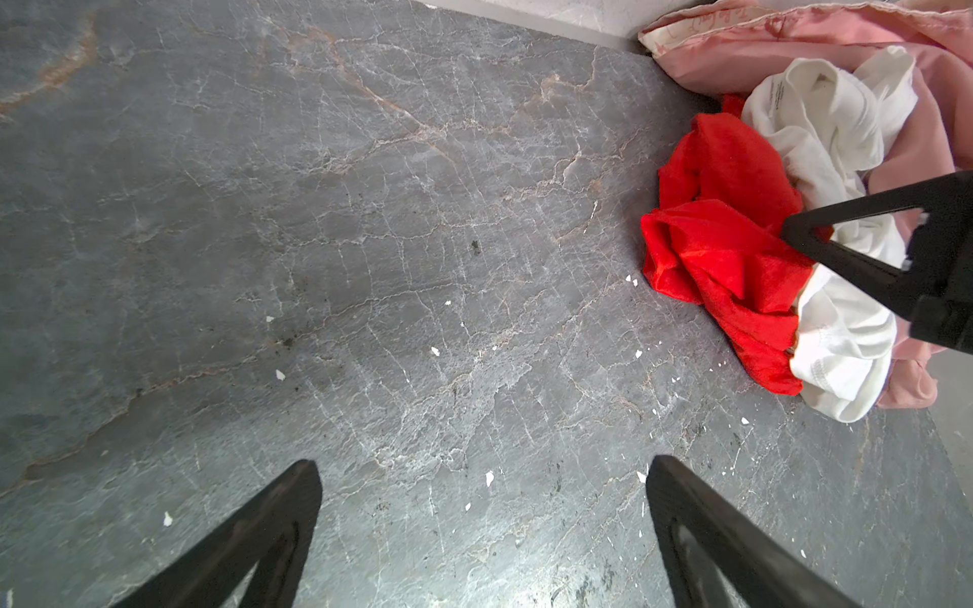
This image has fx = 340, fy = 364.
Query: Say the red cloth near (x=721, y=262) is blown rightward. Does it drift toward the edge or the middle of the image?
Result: The edge.
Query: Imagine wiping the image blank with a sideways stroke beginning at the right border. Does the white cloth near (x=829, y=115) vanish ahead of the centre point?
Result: Yes.
